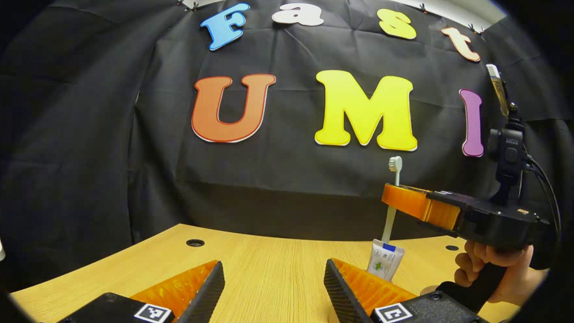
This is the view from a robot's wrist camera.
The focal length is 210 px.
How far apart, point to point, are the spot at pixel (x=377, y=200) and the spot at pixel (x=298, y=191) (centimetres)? ~24 centimetres
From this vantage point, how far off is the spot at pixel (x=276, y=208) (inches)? ~23 inches
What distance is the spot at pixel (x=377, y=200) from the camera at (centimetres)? ~57 centimetres
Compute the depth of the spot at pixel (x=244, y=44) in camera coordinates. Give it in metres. ~0.67 metres
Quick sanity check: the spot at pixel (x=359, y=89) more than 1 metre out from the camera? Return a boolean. False
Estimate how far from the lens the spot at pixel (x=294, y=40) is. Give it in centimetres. ~66 centimetres
